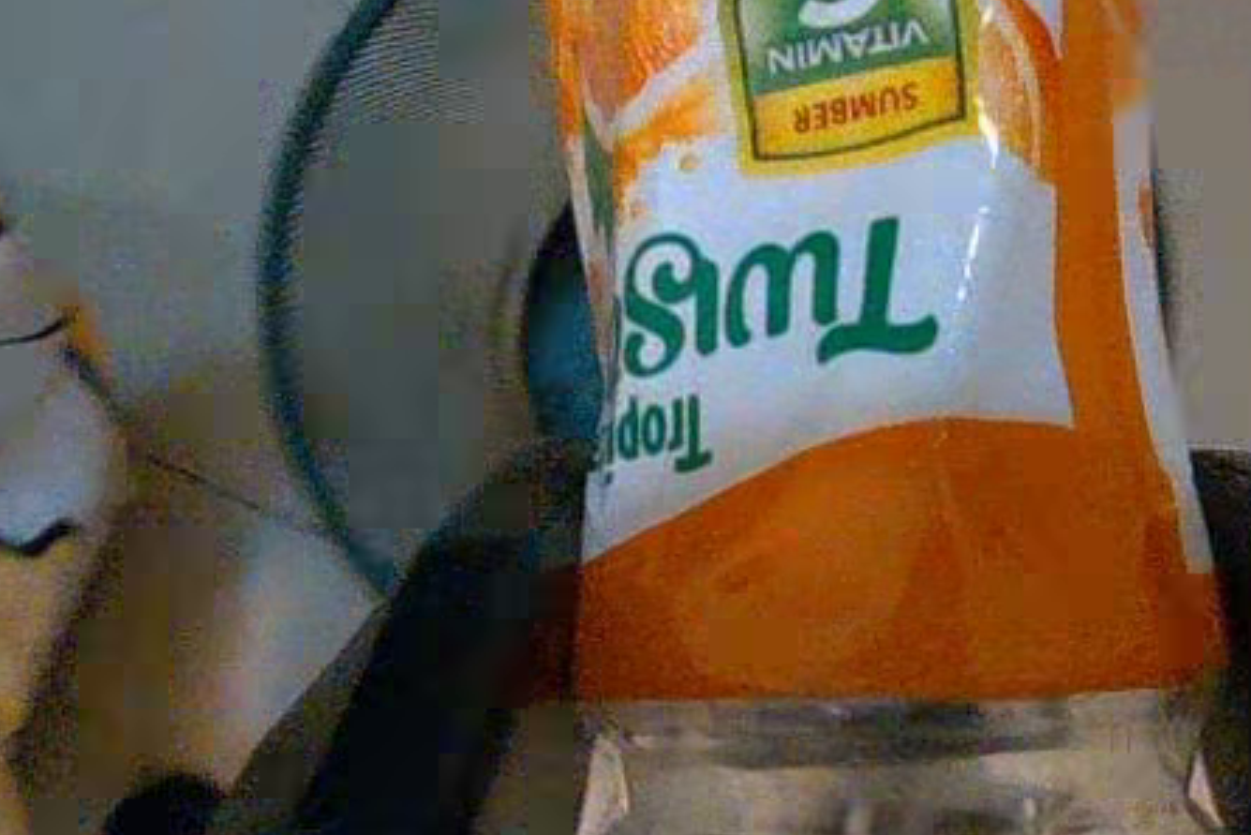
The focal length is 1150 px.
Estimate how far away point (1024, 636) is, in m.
0.08
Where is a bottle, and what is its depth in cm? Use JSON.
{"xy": [901, 633], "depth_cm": 7.6}
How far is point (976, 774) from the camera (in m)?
0.08
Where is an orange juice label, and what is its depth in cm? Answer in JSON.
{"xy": [889, 470], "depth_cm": 7.6}
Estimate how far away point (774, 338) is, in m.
0.08
